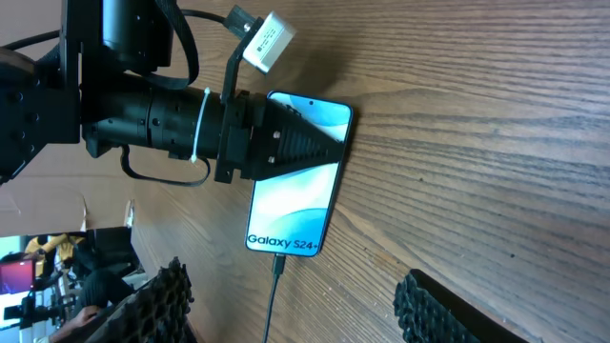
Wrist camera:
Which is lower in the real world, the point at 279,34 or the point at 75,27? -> The point at 279,34.
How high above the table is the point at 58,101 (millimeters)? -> About 212 mm.
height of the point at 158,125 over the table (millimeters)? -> About 152 mm.
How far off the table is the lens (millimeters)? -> About 229 mm.
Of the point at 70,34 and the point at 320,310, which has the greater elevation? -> The point at 70,34.
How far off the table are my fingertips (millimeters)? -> About 165 mm.
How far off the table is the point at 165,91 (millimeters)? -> About 147 mm.
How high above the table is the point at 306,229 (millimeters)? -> About 19 mm.
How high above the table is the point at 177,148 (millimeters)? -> About 137 mm.
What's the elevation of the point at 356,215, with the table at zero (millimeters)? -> About 0 mm.
